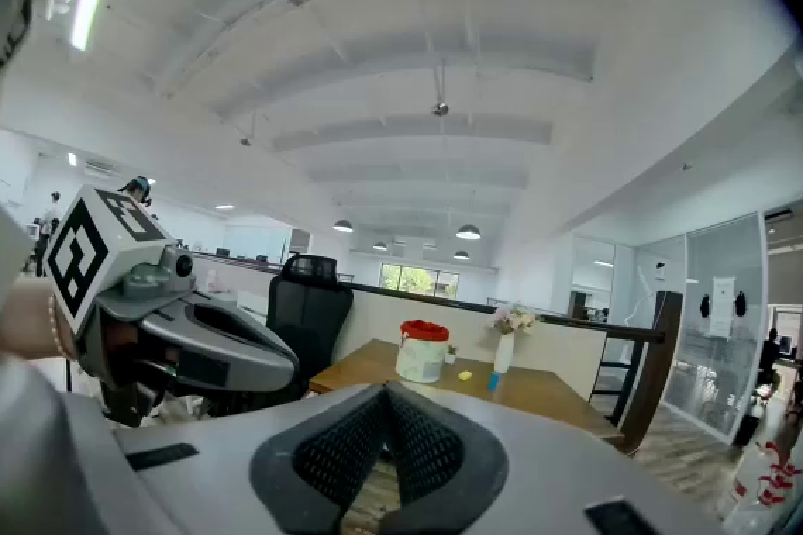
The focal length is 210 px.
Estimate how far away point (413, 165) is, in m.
4.048
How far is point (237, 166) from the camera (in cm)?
355.0
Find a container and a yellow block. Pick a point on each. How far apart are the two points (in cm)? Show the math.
Container: pixel (423, 352), depth ≈ 70.9 cm
Yellow block: pixel (465, 375), depth ≈ 78.4 cm
Offset in the image plane ≈ 23.4 cm
Depth offset = 78.4 − 70.9 = 7.5 cm
Straight-line distance = √(offset in the image plane² + depth offset²) = √(23.4² + 7.5²) = 24.6 cm
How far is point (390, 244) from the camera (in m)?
6.289
